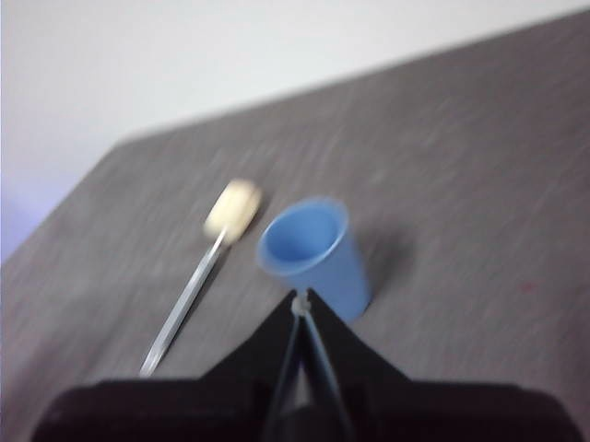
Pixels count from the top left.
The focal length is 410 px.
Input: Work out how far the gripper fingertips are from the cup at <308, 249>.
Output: 281 mm.
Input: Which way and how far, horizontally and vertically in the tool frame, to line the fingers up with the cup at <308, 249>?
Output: 7 mm to the right, 105 mm down.
